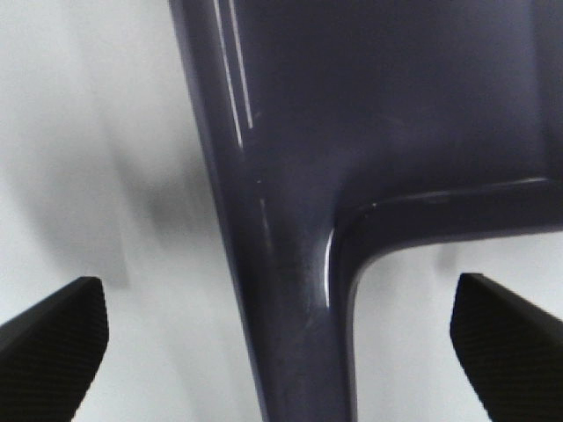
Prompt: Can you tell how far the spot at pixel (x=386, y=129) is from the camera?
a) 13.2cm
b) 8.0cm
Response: a

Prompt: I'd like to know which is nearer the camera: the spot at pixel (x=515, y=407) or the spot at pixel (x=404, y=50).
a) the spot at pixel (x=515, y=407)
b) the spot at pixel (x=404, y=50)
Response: a

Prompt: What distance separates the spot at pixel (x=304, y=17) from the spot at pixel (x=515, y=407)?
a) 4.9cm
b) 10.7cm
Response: b

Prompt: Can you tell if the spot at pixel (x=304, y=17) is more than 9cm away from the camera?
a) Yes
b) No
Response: a

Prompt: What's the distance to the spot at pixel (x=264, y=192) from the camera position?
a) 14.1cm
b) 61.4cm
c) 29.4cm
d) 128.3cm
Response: a

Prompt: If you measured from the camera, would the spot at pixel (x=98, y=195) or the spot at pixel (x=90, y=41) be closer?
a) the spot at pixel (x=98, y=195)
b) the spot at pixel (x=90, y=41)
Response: b

